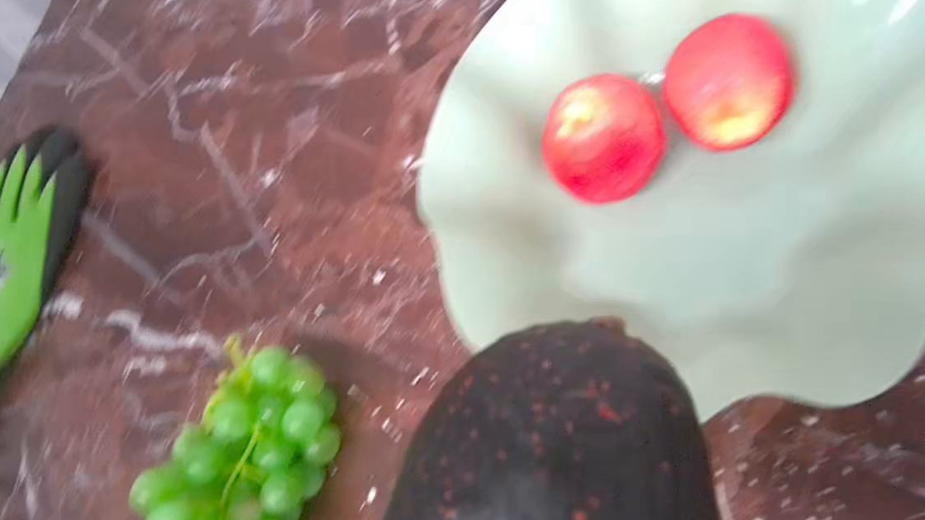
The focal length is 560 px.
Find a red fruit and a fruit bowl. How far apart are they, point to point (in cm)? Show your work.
Red fruit: at (729, 69), depth ≈ 24.2 cm
Fruit bowl: at (779, 263), depth ≈ 25.3 cm
Difference across the image ≈ 8.3 cm
Depth difference = 25.3 - 24.2 = 1.1 cm
Straight-line distance = sqrt(difference across the image^2 + depth difference^2) = sqrt(8.3^2 + 1.1^2) = 8.4 cm
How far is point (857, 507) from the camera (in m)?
0.222
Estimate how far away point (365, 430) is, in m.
0.302
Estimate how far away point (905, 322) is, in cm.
18.4
